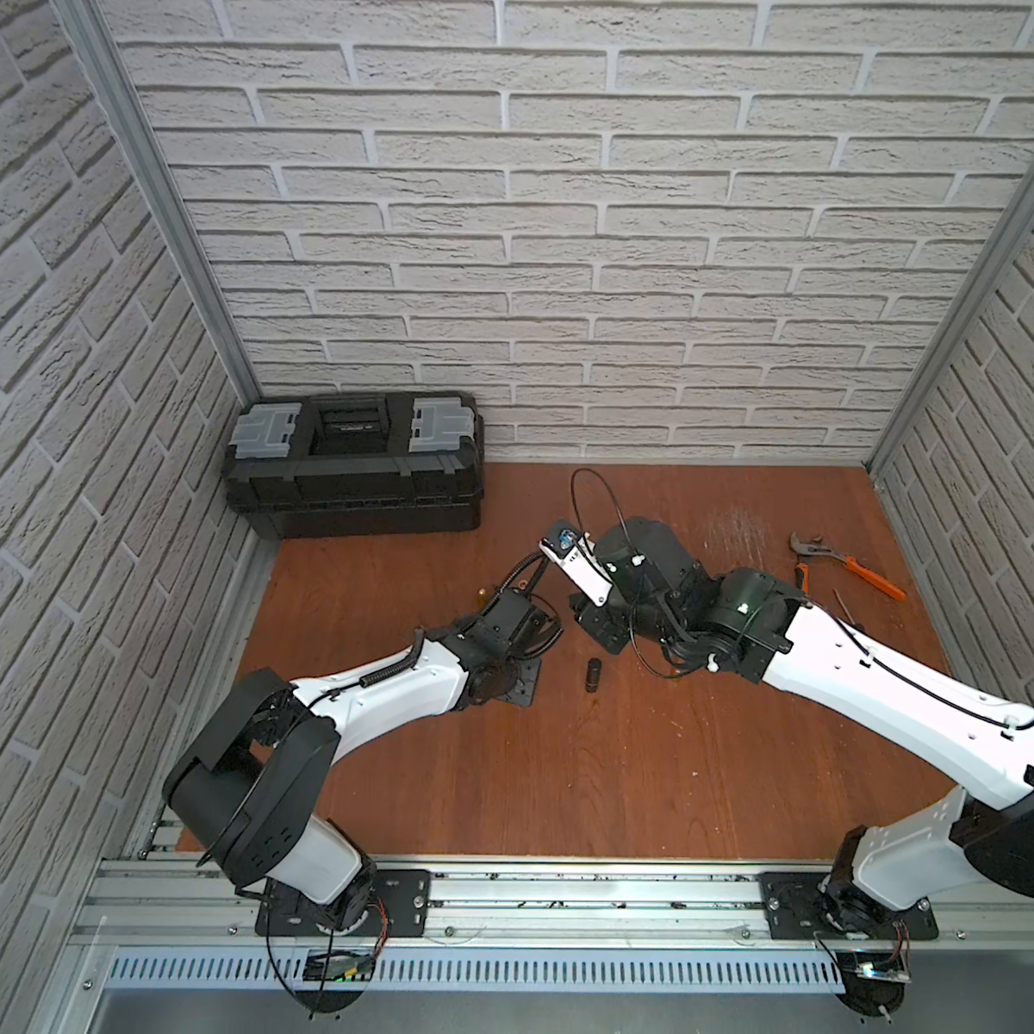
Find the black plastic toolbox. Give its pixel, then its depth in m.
(286, 464), 0.979 m
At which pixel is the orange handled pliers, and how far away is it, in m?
(801, 551), 1.089 m
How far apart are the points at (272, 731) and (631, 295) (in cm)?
81.7
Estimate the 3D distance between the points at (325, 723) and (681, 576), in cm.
30.6
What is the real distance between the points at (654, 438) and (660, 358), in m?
0.18
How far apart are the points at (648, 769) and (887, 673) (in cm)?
47.6
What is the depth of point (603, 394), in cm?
115.7
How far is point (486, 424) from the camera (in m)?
1.20
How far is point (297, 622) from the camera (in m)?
1.00
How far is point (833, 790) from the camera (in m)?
0.85
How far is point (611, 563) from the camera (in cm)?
53.1
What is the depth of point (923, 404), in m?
1.11
